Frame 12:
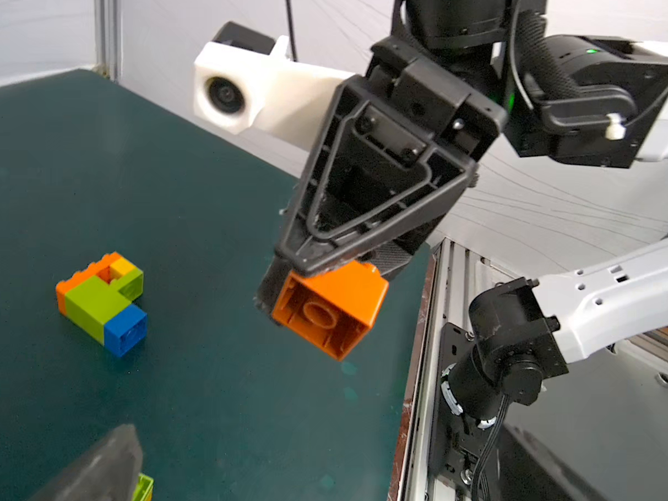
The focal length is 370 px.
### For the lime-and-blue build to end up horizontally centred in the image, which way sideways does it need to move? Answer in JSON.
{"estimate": "right"}

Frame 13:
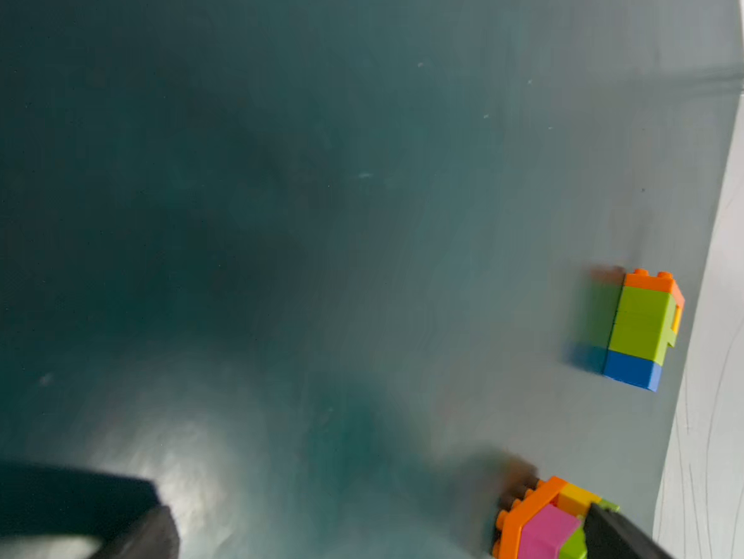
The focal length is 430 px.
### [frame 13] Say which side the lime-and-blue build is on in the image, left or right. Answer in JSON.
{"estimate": "right"}

